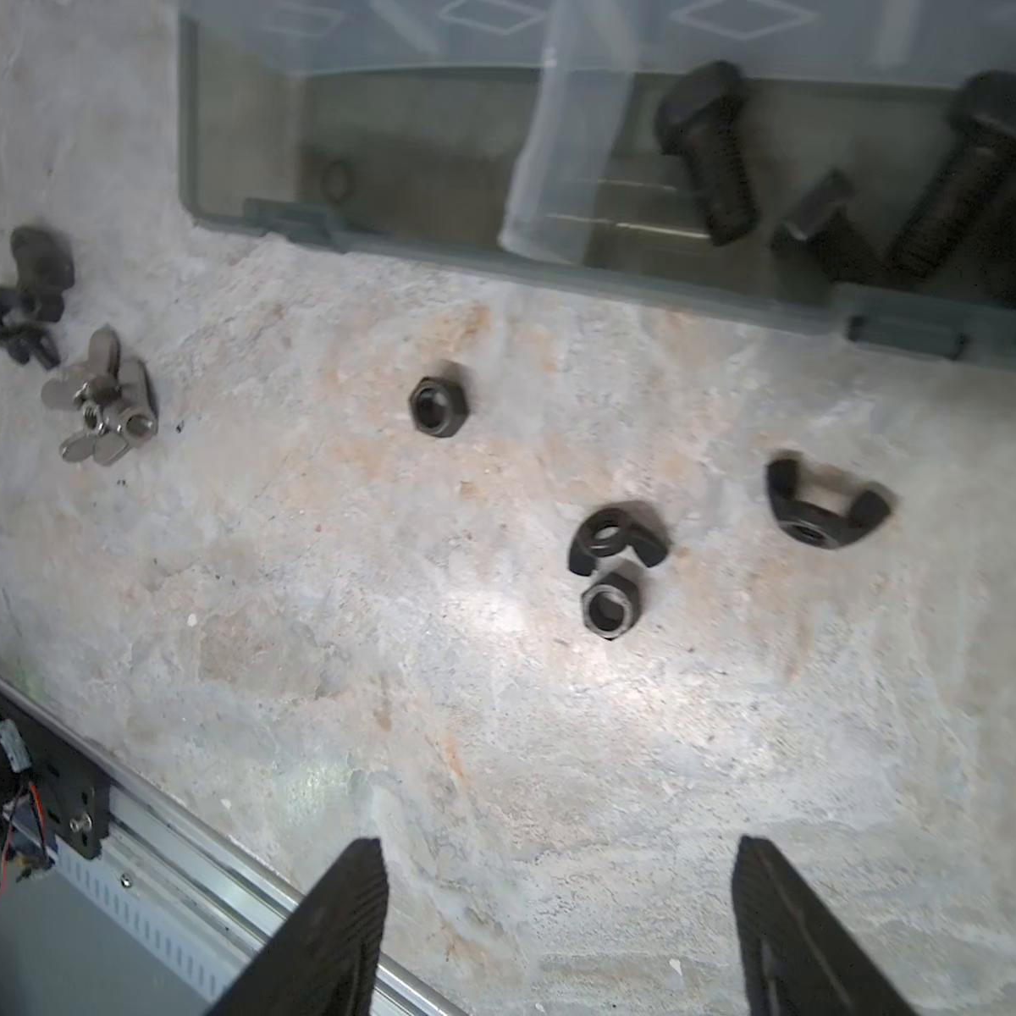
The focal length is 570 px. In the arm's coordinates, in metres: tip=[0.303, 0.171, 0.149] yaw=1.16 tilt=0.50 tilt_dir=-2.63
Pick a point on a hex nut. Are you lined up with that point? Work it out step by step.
Hex nut: at (440, 411)
Going straight down, the gripper lands at: (691, 625)
Error right in the image ≈ -0.105 m
Error up in the image ≈ 0.076 m
Image right, in the arm's axes = (cos(yaw), sin(yaw)) = (cos(1.16), sin(1.16)) = (0.399, 0.917)
Image up, in the arm's axes = (-sin(yaw), cos(yaw)) = (-0.917, 0.399)
Move = error right × image right + error up × image up = -0.105 × (0.399, 0.917) + 0.076 × (-0.917, 0.399) = (-0.112, -0.066) m
Target = tip + move = (0.303, 0.171) + (-0.112, -0.066) = (0.191, 0.105) m
Distance to move = √((-0.112)² + (-0.066)²) = 0.130 m
Lined up (within 0.02 m)? 0.130 ≥ 0.02, so no
